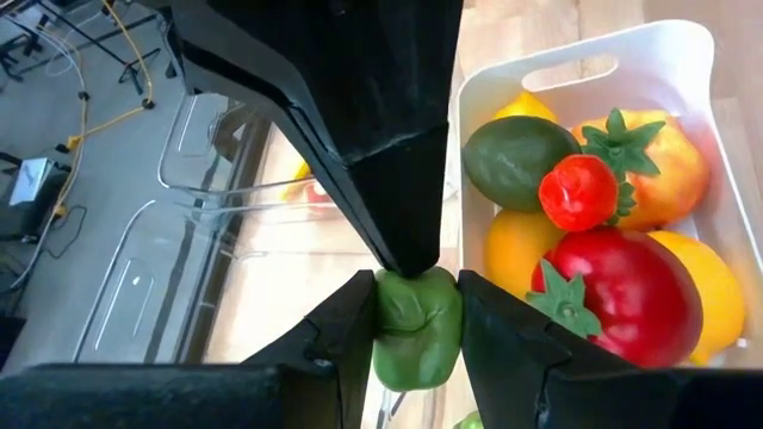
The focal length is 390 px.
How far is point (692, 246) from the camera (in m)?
0.199
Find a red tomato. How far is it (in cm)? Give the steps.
Position in the image: (641, 296)
Edge pixels: (595, 314), (684, 265)
Apparent size = sqrt((684 - 595)**2 + (314 - 265)**2) = 102 px
True size ~ 4.2 cm
Depth = focal length * true size / apparent size = 390 * 4.2 / 102 = 16.1 cm
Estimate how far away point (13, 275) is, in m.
2.422
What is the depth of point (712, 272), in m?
0.188
